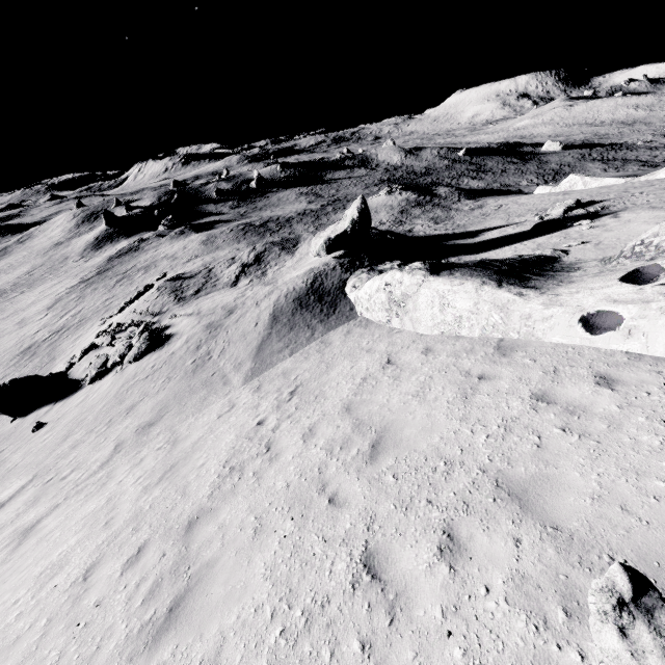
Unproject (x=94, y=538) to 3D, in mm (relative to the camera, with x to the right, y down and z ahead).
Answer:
(-5424, 4691, 7562)

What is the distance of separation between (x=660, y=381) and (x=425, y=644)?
17.7 feet

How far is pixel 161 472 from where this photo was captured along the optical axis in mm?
9109

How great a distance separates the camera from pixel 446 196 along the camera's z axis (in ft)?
160

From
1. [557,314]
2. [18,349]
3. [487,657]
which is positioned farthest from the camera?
[18,349]

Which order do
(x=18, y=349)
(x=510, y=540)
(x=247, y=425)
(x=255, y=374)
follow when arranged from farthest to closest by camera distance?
1. (x=18, y=349)
2. (x=255, y=374)
3. (x=247, y=425)
4. (x=510, y=540)

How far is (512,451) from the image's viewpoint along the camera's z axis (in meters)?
5.23

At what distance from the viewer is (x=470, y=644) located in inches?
130

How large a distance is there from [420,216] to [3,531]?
43.0m

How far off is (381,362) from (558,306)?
470cm

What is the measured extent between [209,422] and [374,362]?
5.72m

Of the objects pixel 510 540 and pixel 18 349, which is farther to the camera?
pixel 18 349

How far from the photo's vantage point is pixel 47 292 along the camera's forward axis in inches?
1895

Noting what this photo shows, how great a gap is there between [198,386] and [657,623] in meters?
13.3

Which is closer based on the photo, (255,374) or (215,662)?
(215,662)

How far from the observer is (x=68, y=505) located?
9.54 meters

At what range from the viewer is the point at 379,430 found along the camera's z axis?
7.02 metres

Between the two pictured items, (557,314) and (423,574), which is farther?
(557,314)

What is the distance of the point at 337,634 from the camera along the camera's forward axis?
152 inches

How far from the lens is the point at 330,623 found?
399cm

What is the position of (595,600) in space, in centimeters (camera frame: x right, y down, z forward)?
(222, 226, 281)

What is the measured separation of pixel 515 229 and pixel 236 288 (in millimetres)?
19832

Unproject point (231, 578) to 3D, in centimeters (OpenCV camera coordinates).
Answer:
(-157, 382, 516)
